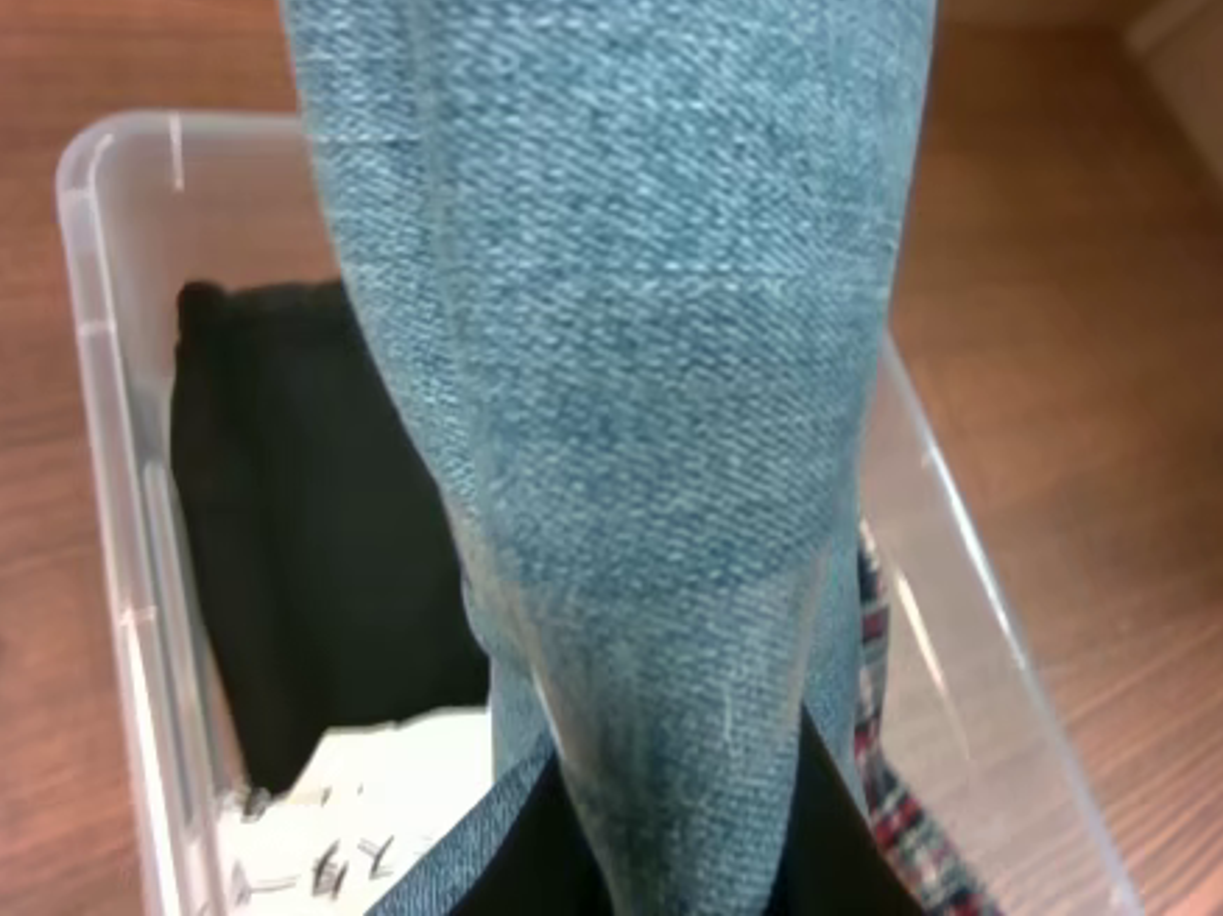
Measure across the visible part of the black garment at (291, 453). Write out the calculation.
Physical size ≈ 15.4 cm
Edges: (244, 290), (368, 722)
Apparent size = √((368 - 244)² + (722 - 290)²) = 449 px
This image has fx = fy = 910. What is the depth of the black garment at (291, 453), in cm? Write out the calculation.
Depth = focal length × physical size / apparent size = 910 × 15.4 / 449 = 31.2 cm
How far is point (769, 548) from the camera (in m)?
0.075
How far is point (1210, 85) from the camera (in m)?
0.854
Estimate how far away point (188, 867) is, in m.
0.207
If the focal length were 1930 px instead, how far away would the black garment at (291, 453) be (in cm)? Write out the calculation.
Depth = focal length × physical size / apparent size = 1930 × 15.4 / 449 = 66.2 cm
